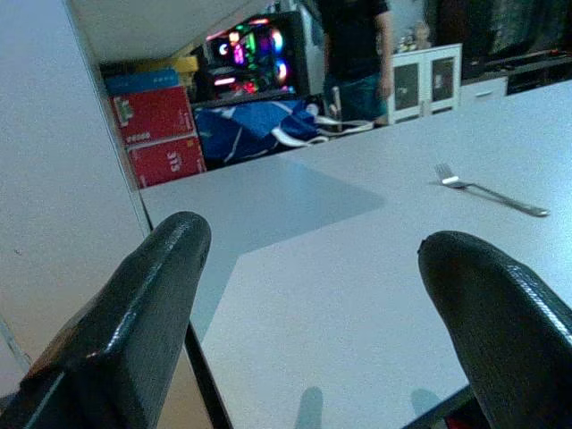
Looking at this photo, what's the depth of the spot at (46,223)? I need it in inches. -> 7.7 in
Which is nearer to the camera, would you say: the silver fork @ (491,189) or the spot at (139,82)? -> the silver fork @ (491,189)
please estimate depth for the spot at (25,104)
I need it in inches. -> 6.8 in
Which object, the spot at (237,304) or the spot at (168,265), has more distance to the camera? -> the spot at (237,304)
